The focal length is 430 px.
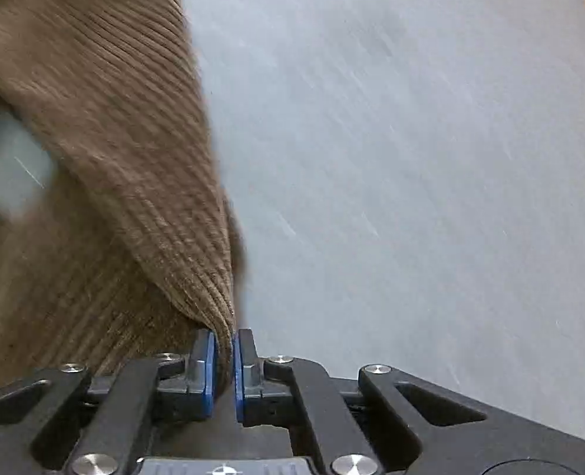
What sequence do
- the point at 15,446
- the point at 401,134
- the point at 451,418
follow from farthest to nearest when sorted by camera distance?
the point at 401,134
the point at 451,418
the point at 15,446

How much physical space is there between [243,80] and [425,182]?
132 mm

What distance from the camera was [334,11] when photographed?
336 mm

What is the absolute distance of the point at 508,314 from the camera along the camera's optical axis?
231mm

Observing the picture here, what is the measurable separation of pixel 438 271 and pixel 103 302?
0.17 m

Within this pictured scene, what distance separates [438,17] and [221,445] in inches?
15.64

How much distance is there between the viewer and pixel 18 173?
7.76 inches

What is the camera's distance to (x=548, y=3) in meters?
0.48

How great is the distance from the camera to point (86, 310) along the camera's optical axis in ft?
0.45

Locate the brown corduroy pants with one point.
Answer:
(111, 99)

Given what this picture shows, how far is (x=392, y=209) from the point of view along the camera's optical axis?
0.817ft

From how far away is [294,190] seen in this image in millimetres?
242

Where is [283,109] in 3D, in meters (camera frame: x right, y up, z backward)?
(-0.004, 0.080, -0.270)

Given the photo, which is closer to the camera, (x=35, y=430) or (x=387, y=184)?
(x=35, y=430)

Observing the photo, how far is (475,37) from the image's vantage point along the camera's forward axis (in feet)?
1.21

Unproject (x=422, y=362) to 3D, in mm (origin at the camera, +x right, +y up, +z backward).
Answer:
(66, -60, -207)

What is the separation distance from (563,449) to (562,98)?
16.00 inches

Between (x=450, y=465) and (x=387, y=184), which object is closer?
(x=450, y=465)
